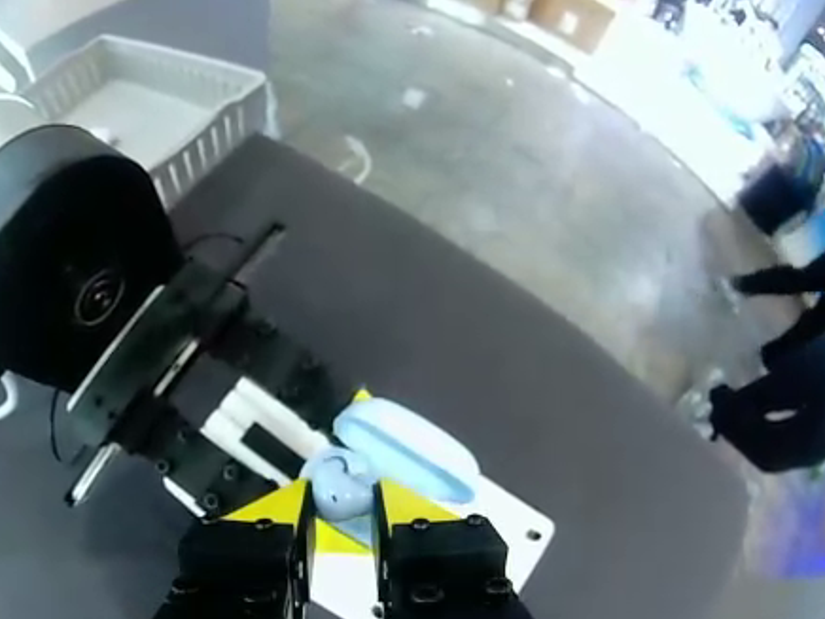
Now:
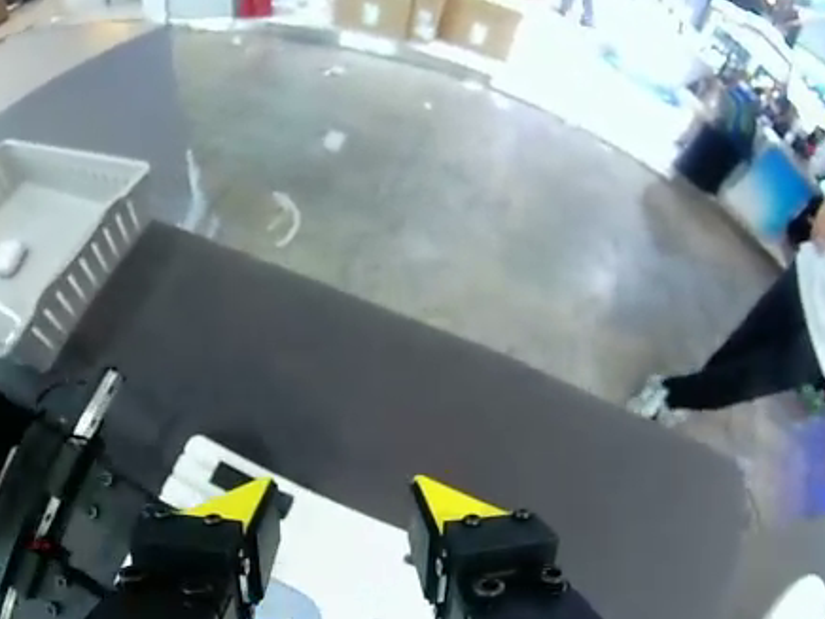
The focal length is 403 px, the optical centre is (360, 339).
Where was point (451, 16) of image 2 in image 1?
[544, 0]
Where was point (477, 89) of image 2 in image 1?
[560, 77]
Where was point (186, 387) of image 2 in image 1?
[273, 293]
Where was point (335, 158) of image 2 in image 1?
[413, 115]
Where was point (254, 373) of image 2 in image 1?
[343, 292]
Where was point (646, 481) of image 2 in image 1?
[670, 476]
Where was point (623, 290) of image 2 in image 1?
[667, 305]
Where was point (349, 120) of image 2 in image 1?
[430, 81]
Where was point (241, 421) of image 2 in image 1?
[324, 334]
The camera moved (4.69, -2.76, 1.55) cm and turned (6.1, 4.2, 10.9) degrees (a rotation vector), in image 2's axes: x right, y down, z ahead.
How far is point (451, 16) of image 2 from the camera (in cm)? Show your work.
Match in image 1: (544, 0)
Lens distortion: too large to triangulate
Depth ≈ 193.9 cm
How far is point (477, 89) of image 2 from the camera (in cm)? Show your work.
Match in image 1: (560, 77)
Lens distortion: too large to triangulate
Depth ≈ 203.8 cm
